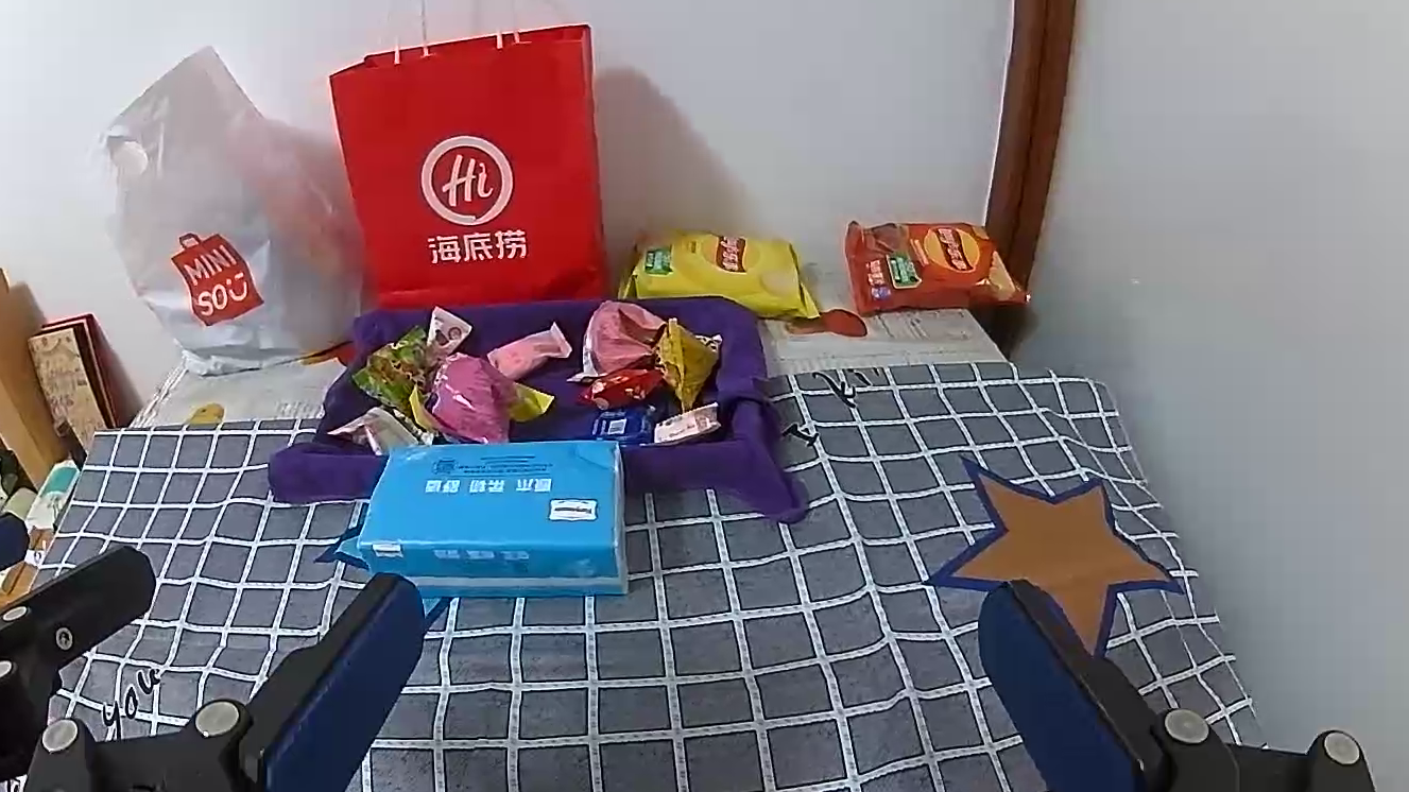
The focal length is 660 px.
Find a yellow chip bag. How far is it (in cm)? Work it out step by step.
Position in the image: (756, 273)
Opposite edges: (634, 265), (803, 281)
Size in the image = √((803 - 634)² + (281 - 265)²) = 170 px
True size ≈ 16.7 cm
Depth = focal length · true size / size in the image = 660 · 16.7 / 170 = 64.8 cm
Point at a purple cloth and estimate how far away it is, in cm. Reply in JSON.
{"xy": [314, 469], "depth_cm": 41.0}
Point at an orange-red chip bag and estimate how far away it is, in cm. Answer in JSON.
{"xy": [898, 263], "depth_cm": 65.6}
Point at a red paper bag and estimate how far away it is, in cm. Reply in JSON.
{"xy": [467, 143], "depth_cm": 50.6}
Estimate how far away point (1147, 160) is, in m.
0.48
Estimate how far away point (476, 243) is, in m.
0.56
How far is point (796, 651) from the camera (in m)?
0.35
